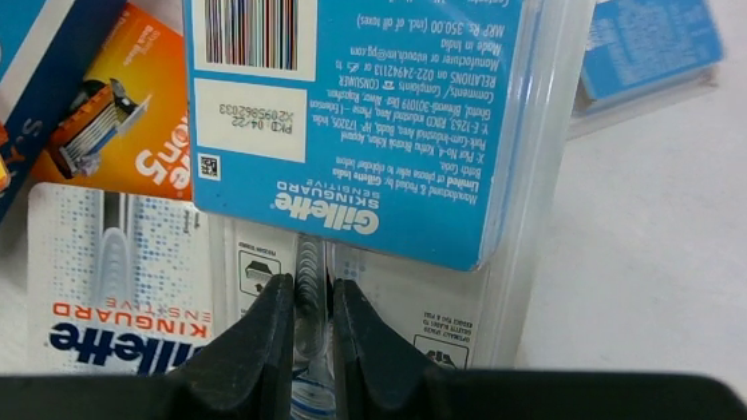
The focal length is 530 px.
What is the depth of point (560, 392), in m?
0.03
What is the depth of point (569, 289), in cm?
27.0
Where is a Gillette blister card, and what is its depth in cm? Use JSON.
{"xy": [359, 99], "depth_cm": 11.8}
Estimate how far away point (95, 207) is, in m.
0.23
